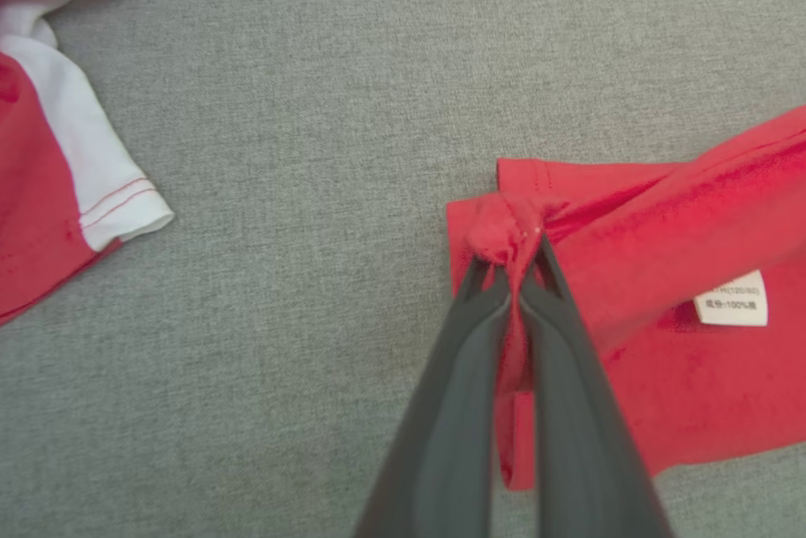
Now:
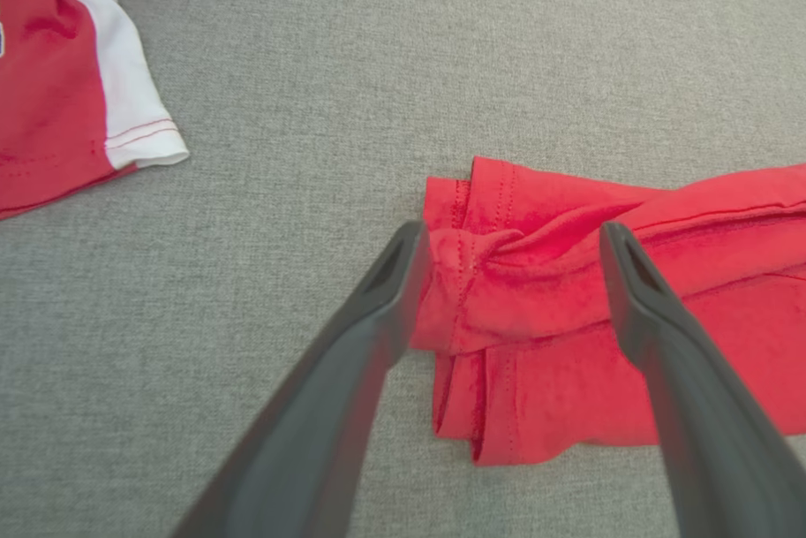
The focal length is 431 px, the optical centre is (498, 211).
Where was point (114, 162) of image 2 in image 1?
[94, 245]
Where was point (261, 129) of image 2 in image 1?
[248, 166]
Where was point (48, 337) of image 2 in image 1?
[79, 446]
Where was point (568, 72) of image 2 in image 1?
[592, 20]
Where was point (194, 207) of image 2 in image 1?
[194, 274]
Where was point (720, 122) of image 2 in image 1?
[782, 48]
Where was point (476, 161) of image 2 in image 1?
[501, 163]
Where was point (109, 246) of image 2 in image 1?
[114, 336]
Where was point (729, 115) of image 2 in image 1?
[792, 37]
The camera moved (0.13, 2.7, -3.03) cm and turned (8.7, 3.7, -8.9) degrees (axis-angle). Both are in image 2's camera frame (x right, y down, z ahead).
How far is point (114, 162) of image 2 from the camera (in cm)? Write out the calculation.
Match in image 1: (94, 245)
Lens distortion: too large to triangulate
Depth by eye ≈ 15.4 cm
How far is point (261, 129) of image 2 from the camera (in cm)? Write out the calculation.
Match in image 1: (248, 166)
Lens distortion: small
Without the rotation = (248, 166) rotated by (-8.7, -3.7, 8.9) degrees = (218, 189)
Disparity in y = 189 − 129 = 60 px
Pixels from centre = 189 − 211 = -22 px
Depth = (focal length × move down − pixels from centre × move ahead) ÷ disparity = (431 × 2.7 − (-22) × (-3.03)) ÷ 60 = (1163.7 − 66.66) ÷ 60 = 1097.04 ÷ 60 = 18.3 cm
